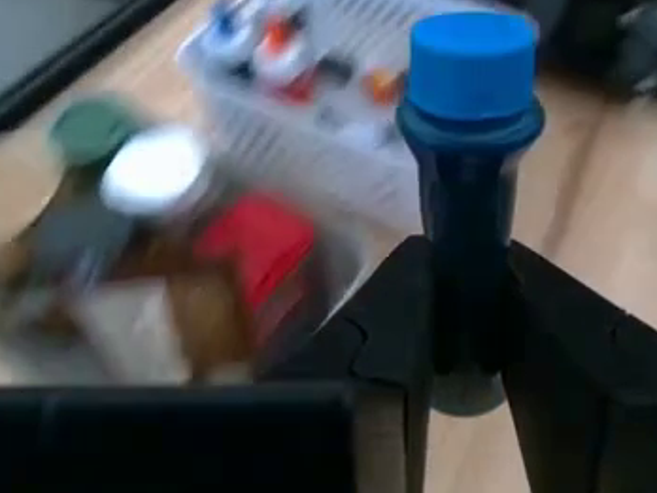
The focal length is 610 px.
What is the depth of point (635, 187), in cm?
42.6
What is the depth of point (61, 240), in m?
0.251
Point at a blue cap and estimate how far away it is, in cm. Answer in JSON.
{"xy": [472, 46], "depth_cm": 7.6}
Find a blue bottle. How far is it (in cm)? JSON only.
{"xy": [469, 114], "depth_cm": 7.8}
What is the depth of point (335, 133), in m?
0.338
